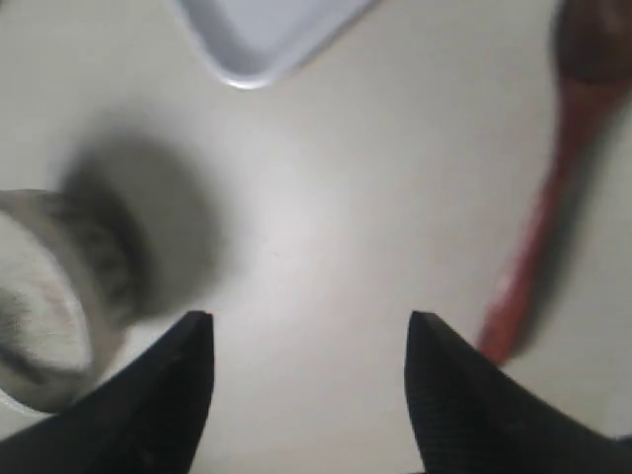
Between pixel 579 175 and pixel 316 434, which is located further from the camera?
pixel 316 434

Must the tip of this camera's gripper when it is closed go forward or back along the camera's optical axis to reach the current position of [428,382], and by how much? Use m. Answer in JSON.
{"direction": "back", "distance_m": 0.019}

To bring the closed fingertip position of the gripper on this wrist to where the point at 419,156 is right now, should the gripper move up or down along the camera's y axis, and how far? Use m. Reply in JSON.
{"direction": "up", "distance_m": 0.058}

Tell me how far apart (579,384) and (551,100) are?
12.6 centimetres

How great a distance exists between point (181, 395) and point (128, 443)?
2.5 cm

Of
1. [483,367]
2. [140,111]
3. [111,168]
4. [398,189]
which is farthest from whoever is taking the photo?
[111,168]

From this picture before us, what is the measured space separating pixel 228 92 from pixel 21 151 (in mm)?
188

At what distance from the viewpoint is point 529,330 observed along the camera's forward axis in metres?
0.218

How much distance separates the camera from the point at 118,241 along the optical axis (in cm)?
31.9

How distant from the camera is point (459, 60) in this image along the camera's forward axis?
194 mm

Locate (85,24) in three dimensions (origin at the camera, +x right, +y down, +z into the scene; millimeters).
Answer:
(-131, -111, 282)

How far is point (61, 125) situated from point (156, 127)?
8.1 cm

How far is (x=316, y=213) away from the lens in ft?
0.815

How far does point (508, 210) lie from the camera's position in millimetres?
204

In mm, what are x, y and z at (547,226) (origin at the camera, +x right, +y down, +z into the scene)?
(94, 4, 198)

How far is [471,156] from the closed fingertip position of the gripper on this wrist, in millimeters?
121

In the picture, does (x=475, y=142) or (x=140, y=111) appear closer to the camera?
(x=475, y=142)

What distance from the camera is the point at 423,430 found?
0.105 meters

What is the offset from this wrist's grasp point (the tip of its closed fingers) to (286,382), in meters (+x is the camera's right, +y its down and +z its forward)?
(-0.017, 0.070, 0.180)

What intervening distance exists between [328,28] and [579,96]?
10.3cm

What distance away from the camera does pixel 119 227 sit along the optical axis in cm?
32.2

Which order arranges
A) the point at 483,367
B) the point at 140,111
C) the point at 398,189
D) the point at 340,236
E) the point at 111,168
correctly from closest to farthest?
the point at 483,367 → the point at 398,189 → the point at 340,236 → the point at 140,111 → the point at 111,168

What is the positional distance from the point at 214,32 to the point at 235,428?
256 millimetres

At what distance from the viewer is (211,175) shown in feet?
0.894

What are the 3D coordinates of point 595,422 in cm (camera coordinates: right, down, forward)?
(12.6, 9.2, 22.0)

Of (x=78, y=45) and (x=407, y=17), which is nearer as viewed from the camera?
(x=407, y=17)

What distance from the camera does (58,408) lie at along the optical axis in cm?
30.1
